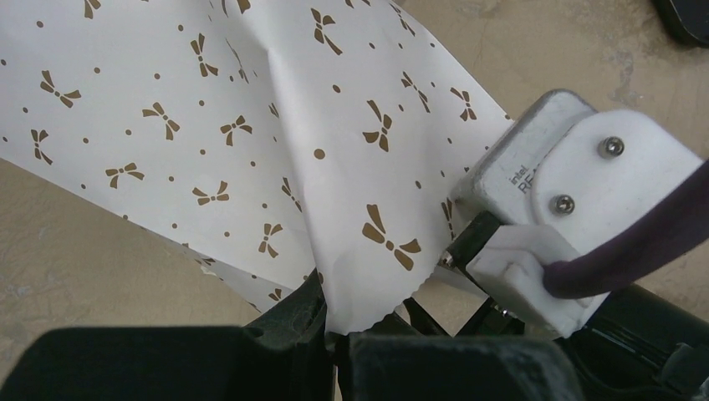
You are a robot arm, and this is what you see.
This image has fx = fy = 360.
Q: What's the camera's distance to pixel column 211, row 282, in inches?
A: 11.8 in from the camera.
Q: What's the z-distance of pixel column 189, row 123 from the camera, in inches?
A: Estimated at 7.2 in.
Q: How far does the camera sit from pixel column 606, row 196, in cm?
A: Its depth is about 8.9 cm.
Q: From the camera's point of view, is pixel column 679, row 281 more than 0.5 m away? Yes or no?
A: no
